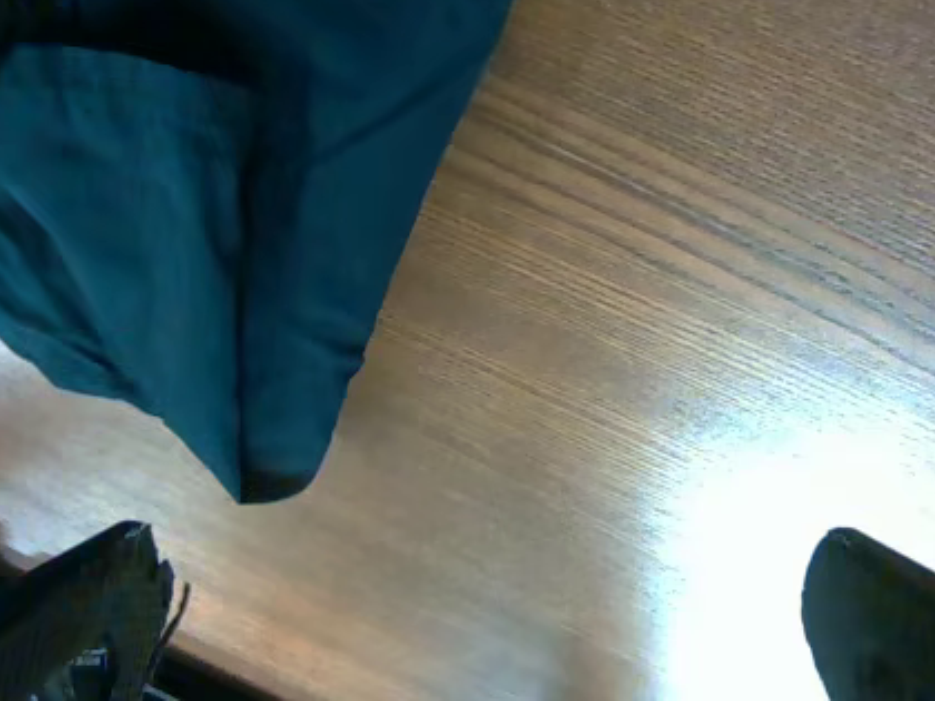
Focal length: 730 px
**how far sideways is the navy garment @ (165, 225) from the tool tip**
0.113 m to the left

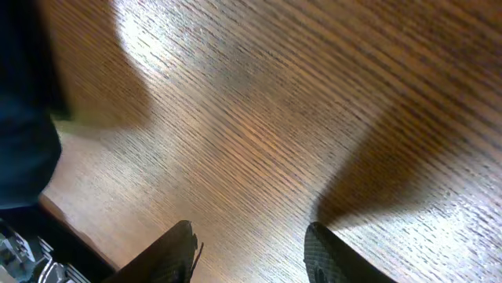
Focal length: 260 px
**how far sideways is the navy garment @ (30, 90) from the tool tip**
0.112 m to the left

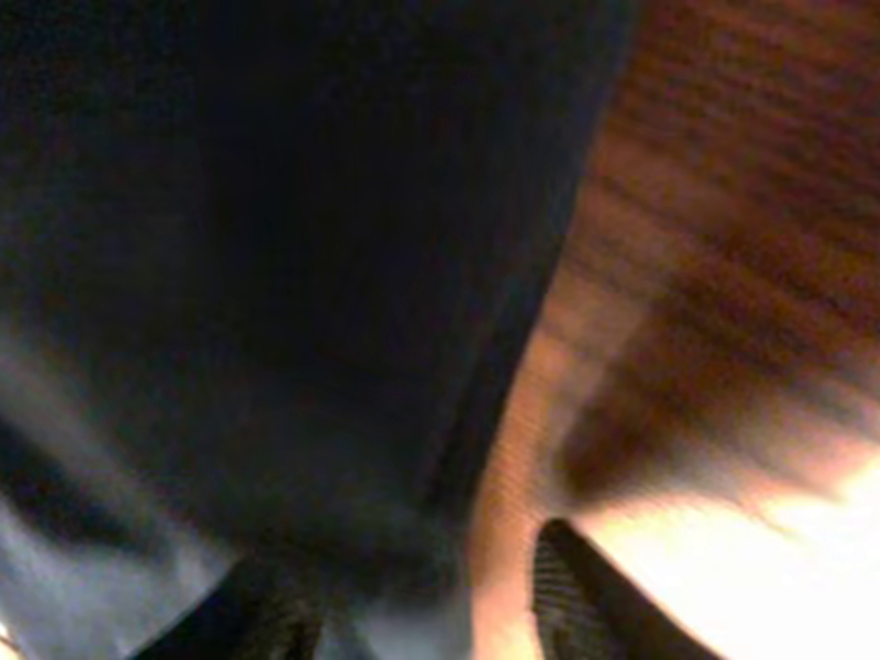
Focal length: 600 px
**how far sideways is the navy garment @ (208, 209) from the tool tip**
0.029 m to the left

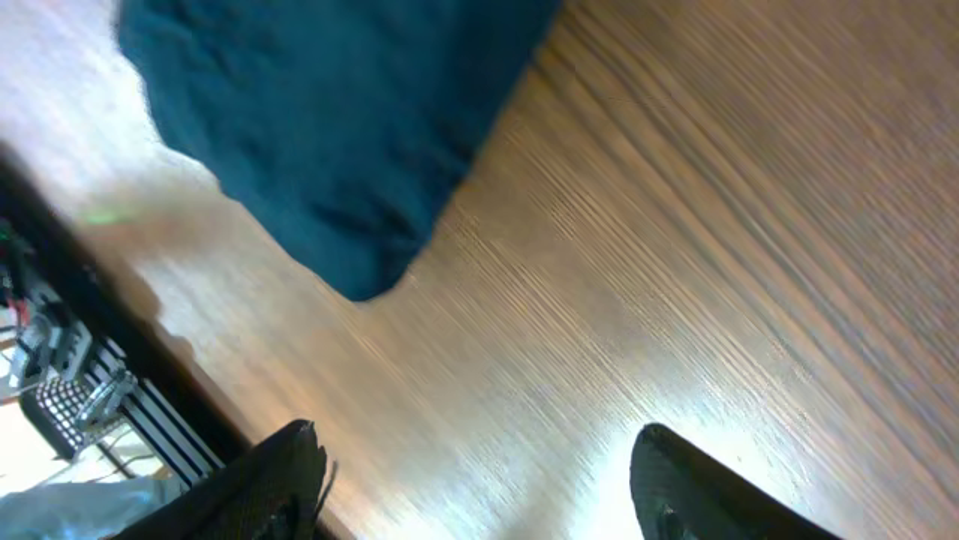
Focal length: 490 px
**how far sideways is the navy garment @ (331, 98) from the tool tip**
0.071 m to the left

